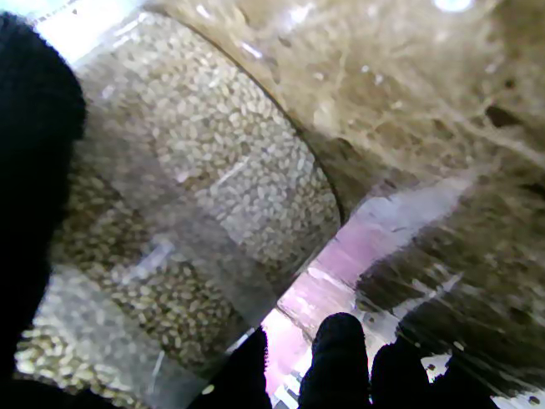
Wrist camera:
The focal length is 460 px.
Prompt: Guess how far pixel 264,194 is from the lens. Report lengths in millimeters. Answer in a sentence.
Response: Pixel 264,194 is at a depth of 96 millimeters.

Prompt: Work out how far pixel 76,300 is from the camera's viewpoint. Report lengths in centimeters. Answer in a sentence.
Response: Looking through the camera, pixel 76,300 is about 7.7 centimeters away.

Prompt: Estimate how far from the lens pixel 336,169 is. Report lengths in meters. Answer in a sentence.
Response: Pixel 336,169 has a depth from the camera of 0.100 meters.

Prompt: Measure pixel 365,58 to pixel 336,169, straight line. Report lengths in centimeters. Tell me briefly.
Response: Straight-line distance, pixel 365,58 to pixel 336,169: 3.6 centimeters.

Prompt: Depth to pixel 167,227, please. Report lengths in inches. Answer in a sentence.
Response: Looking through the camera, pixel 167,227 is about 3.5 inches away.

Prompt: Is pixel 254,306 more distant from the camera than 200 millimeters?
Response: no

